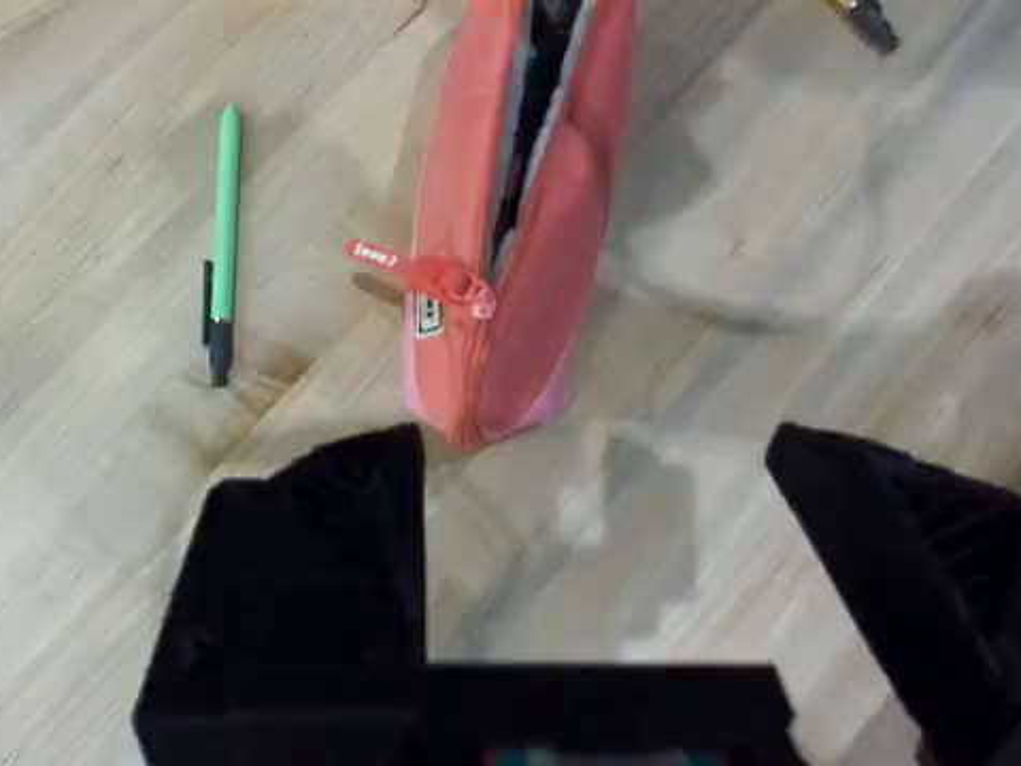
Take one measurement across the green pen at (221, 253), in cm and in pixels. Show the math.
Real span ≈ 14.5 cm
Opposite edges: (216, 386), (227, 105)
Span in pixels = sqrt((227 - 216)^2 + (386 - 105)^2) = 281 px
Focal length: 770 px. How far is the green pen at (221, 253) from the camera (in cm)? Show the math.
Distance from the camera = focal length * real span / span in pixels = 770 * 14.5 / 281 = 39.7 cm
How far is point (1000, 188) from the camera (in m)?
0.42
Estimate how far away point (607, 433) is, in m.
0.39
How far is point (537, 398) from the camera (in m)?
0.36
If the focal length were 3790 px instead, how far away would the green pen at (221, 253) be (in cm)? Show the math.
Distance from the camera = focal length * real span / span in pixels = 3790 * 14.5 / 281 = 195.6 cm
